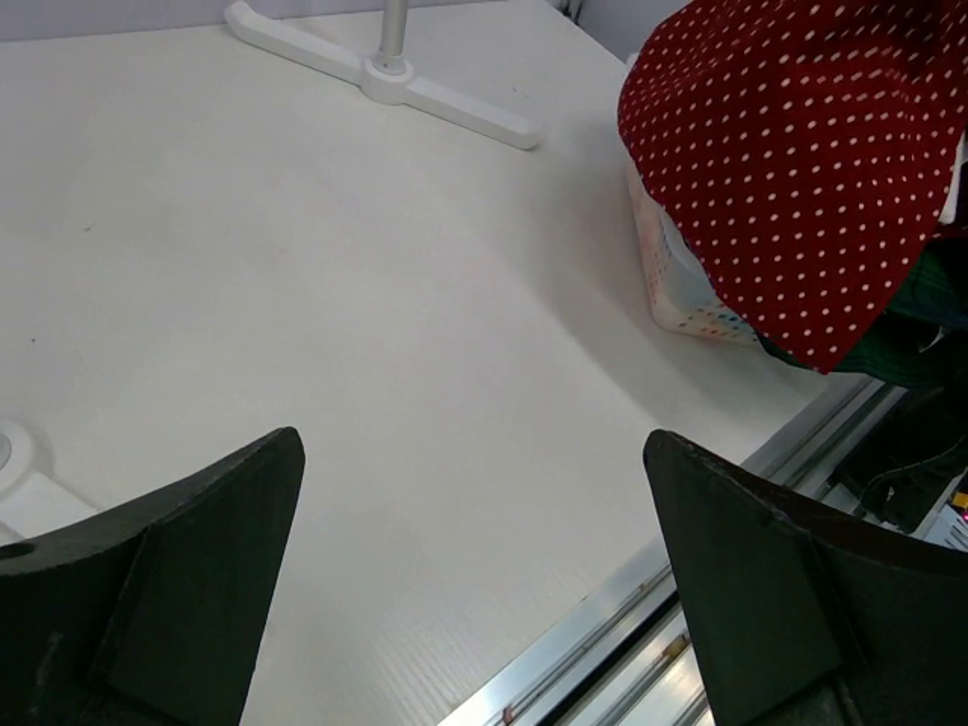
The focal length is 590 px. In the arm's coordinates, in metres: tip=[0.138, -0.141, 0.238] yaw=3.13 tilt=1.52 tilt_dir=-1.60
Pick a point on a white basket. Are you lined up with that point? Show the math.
White basket: at (684, 301)
Where the gripper would land if it went straight down: (384, 645)
Offset right in the image ~ 0.210 m
Offset up in the image ~ 0.258 m
Image right, in the arm's axes = (cos(yaw), sin(yaw)) = (cos(3.13), sin(3.13)) = (-1.000, 0.012)
Image up, in the arm's axes = (-sin(yaw), cos(yaw)) = (-0.012, -1.000)
Move = offset right * image right + offset up * image up = 0.210 * (-1.000, 0.012) + 0.258 * (-0.012, -1.000) = (-0.213, -0.255) m
Target = tip + move = (0.138, -0.141) + (-0.213, -0.255) = (-0.075, -0.396) m
Length of the move = sqrt((-0.213)**2 + (-0.255)**2) = 0.332 m
Lined up (within 0.02 m)? 0.332 >= 0.02, so no
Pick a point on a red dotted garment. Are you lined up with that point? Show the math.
Red dotted garment: at (791, 129)
Where the gripper would land if it went straight down: (384, 645)
Offset right in the image ~ 0.197 m
Offset up in the image ~ 0.257 m
Image right, in the arm's axes = (cos(yaw), sin(yaw)) = (cos(3.13), sin(3.13)) = (-1.000, 0.012)
Image up, in the arm's axes = (-sin(yaw), cos(yaw)) = (-0.012, -1.000)
Move = offset right * image right + offset up * image up = 0.197 * (-1.000, 0.012) + 0.257 * (-0.012, -1.000) = (-0.200, -0.255) m
Target = tip + move = (0.138, -0.141) + (-0.200, -0.255) = (-0.062, -0.396) m
Length of the move = sqrt((-0.200)**2 + (-0.255)**2) = 0.324 m
Lined up (within 0.02 m)? 0.324 >= 0.02, so no
